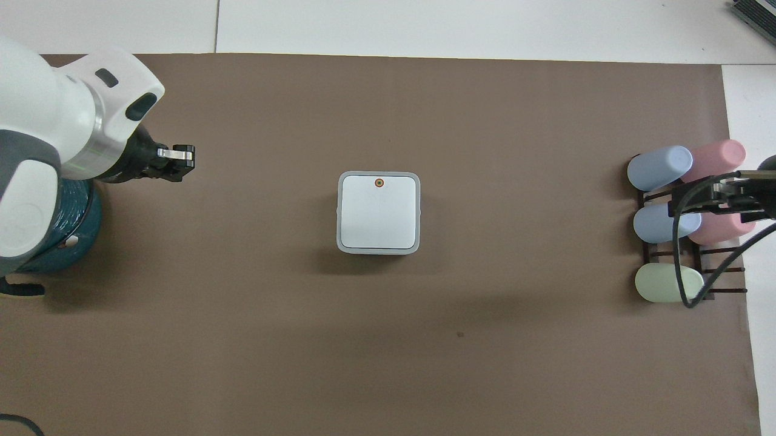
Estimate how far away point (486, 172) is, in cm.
89.2
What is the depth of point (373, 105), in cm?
92.1
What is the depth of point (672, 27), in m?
0.950
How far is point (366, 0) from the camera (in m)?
0.962
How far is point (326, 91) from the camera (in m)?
0.923
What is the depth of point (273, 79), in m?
0.926
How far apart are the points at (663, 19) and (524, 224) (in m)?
0.588
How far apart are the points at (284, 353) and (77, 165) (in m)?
0.579
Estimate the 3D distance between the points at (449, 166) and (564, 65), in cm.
35.2
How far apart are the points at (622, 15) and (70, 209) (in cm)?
123.6
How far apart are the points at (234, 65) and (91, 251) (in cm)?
49.5
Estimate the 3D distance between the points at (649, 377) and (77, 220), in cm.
117.3
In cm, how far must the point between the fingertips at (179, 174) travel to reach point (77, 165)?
22.1
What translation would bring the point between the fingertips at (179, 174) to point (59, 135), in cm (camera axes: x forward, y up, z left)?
-25.2, 0.5, -3.1
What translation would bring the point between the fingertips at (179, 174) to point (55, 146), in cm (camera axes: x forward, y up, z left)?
-25.3, -0.4, -2.9
